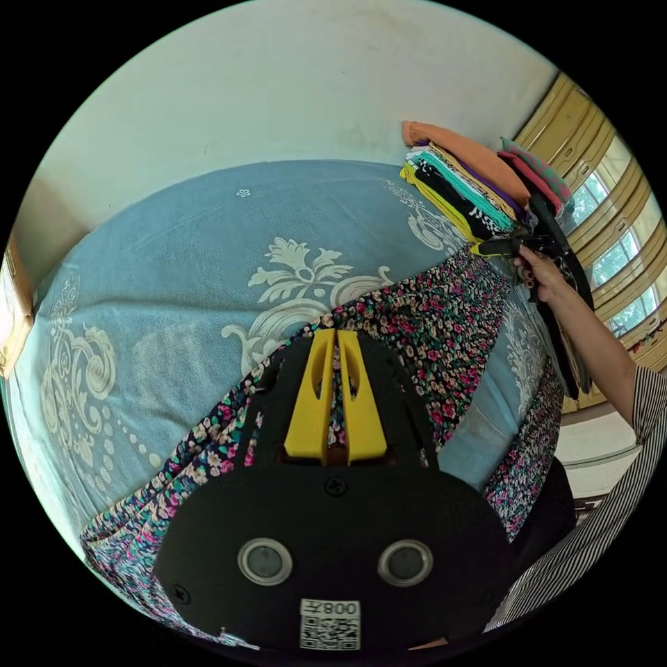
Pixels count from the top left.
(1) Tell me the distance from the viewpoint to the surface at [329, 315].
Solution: 8.5 inches.
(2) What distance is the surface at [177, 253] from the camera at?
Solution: 7.9 inches.
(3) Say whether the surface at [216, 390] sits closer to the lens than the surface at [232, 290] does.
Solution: Yes.
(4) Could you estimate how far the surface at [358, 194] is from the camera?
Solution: 13.5 inches.
